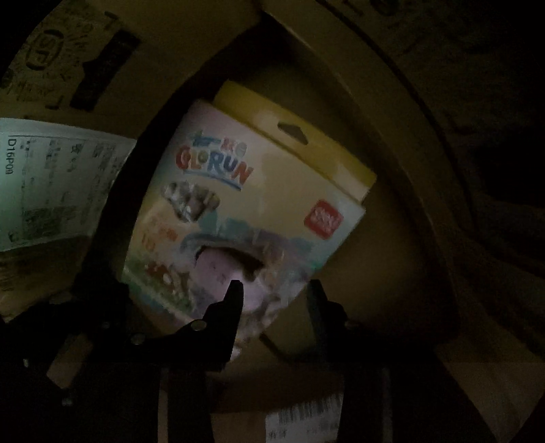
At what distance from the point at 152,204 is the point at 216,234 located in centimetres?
4.8

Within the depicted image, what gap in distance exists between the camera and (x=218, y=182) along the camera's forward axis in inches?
4.61

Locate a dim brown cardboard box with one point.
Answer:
[392, 143]

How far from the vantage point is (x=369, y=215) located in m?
0.152

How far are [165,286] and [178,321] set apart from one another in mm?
31

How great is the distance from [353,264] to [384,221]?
44 millimetres

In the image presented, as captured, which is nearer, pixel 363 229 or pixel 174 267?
pixel 174 267

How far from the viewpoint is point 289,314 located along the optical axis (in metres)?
0.185

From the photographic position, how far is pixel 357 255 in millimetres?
163

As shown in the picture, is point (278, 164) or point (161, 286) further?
point (161, 286)

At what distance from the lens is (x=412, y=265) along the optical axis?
6.24 inches

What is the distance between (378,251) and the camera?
160 millimetres

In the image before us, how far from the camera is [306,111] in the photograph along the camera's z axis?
13.2cm

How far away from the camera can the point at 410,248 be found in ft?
0.507

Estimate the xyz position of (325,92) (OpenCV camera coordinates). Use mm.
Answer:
(35, -95, 120)

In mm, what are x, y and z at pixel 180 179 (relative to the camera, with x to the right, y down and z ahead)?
(-57, -31, 116)

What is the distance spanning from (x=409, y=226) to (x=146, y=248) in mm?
203

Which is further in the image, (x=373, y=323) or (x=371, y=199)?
(x=373, y=323)
